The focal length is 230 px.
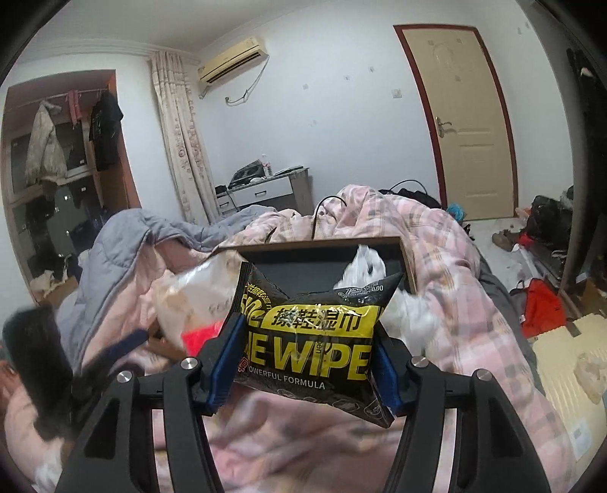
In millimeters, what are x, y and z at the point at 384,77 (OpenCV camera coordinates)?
(730, -1610, 1501)

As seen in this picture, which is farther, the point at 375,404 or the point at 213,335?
the point at 213,335

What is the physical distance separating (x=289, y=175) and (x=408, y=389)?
74.48 inches

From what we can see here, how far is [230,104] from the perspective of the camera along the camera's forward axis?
199.3 centimetres

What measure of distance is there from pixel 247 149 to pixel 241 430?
8.078 feet

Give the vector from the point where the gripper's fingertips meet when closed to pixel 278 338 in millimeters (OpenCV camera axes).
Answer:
(-10, -4, -38)

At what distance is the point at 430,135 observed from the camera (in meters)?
1.632

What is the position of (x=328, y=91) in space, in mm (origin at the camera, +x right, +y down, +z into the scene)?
(245, -1529, 1715)

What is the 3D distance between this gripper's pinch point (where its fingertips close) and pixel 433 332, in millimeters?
99

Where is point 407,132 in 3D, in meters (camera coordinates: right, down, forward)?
(0.936, -1.123, 1.687)

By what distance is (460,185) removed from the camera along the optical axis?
1717mm

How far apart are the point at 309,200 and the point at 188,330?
78.88 inches

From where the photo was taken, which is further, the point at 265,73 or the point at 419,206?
the point at 265,73

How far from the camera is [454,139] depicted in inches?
60.99

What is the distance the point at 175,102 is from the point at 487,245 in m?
2.840

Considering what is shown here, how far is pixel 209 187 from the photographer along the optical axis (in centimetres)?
196.6

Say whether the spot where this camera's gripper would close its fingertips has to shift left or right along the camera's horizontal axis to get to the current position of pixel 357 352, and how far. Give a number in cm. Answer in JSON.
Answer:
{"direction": "right", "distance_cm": 2.0}

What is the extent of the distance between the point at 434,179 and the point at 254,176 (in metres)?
1.665

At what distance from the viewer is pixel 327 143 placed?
77.11 inches

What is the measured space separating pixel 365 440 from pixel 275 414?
0.251ft

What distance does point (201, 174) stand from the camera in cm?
187.4

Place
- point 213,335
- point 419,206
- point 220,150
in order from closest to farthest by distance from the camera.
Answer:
point 213,335 < point 419,206 < point 220,150

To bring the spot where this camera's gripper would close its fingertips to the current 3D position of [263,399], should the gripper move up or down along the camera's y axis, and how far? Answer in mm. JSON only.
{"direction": "down", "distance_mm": 80}

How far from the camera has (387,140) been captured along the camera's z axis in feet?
5.852

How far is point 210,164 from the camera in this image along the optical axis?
216.0 cm

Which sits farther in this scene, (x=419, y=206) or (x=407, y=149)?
(x=407, y=149)

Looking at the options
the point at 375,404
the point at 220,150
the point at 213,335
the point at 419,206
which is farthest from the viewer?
the point at 220,150
